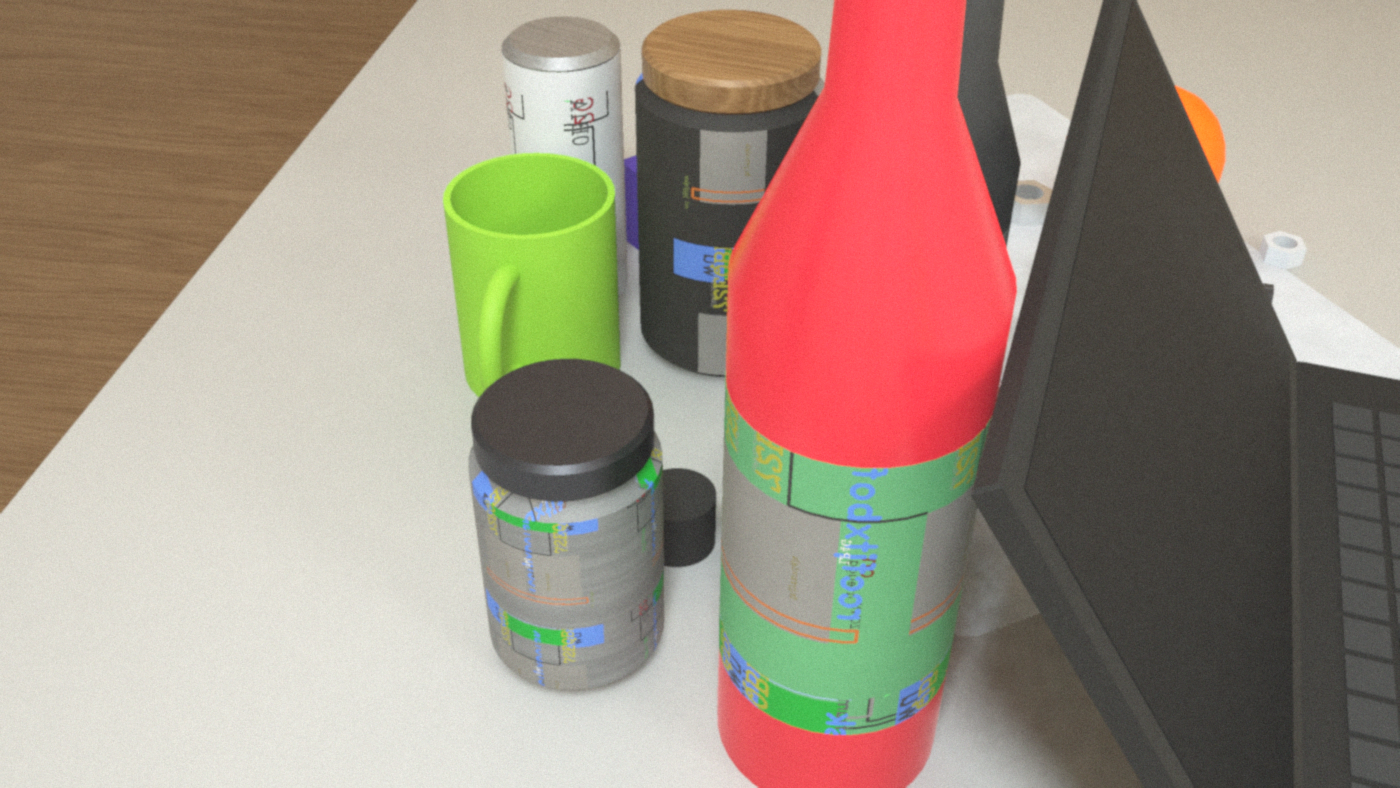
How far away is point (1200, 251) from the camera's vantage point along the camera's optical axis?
20.48 inches

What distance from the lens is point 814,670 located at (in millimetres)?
402

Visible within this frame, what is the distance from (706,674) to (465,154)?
0.413 m

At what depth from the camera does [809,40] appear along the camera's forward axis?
22.19 inches

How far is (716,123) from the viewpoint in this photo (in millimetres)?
542

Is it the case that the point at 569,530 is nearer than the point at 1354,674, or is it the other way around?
the point at 569,530

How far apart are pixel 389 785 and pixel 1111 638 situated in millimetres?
246

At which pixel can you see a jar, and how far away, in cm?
(569,521), 42.5 cm

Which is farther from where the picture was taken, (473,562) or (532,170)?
(532,170)

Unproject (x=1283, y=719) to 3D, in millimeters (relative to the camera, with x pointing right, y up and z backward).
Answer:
(190, -106, -438)

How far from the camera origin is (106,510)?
0.552 meters

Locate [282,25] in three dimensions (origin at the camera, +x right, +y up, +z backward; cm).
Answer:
(-88.2, 77.8, -284.9)

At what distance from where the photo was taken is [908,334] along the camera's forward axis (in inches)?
12.86

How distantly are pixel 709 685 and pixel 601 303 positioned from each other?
0.598 feet

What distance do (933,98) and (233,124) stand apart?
240.6 cm

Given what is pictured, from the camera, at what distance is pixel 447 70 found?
88.1 cm

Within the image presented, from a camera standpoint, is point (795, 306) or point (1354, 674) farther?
point (1354, 674)

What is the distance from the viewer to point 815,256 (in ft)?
1.072
